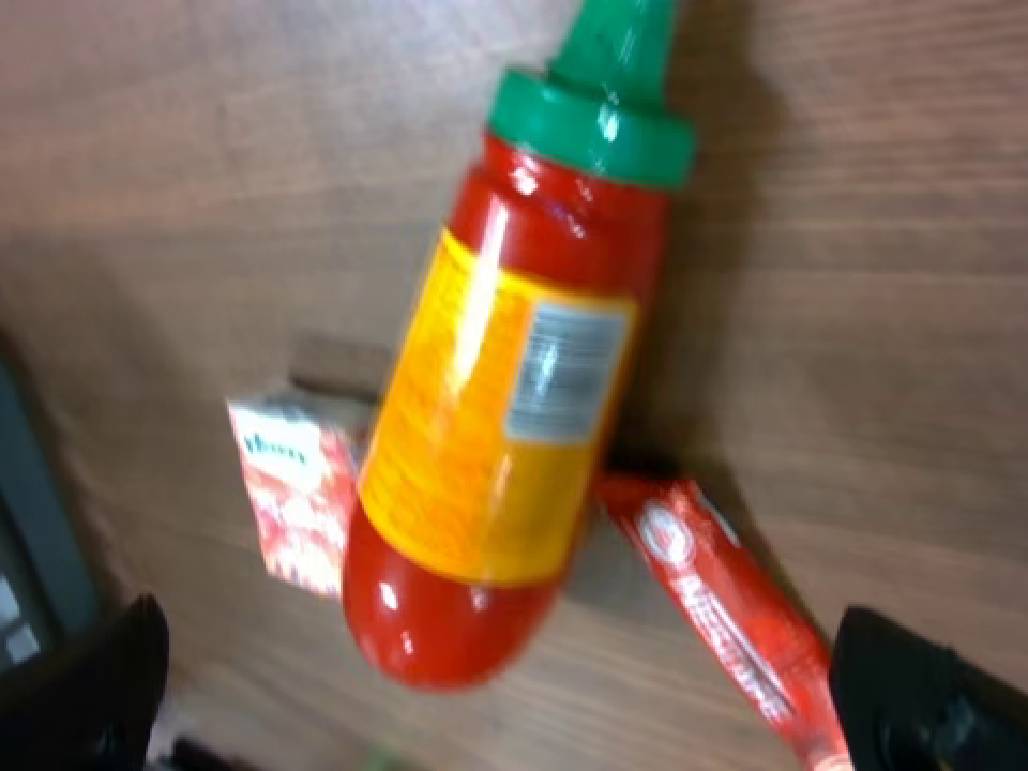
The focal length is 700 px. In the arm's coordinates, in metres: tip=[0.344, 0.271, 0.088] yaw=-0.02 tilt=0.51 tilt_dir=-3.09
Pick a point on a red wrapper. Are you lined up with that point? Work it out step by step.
Red wrapper: at (769, 649)
Spot straight below the gripper: (695, 372)
Gap right in the image ≈ 0.031 m
Gap up in the image ≈ -0.069 m
Image right, in the arm's axes = (cos(yaw), sin(yaw)) = (cos(-0.02), sin(-0.02)) = (1.000, -0.020)
Image up, in the arm's axes = (-sin(yaw), cos(yaw)) = (0.020, 1.000)
Move = gap right × image right + gap up × image up = 0.031 × (1.000, -0.020) + (-0.069) × (0.020, 1.000) = (0.030, -0.070) m
Goal = tip + move = (0.344, 0.271) + (0.030, -0.070) = (0.374, 0.201) m
Length of the move = √(0.030² + (-0.070)²) = 0.076 m
Lined up (within 0.02 m)? 0.076 ≥ 0.02, so no
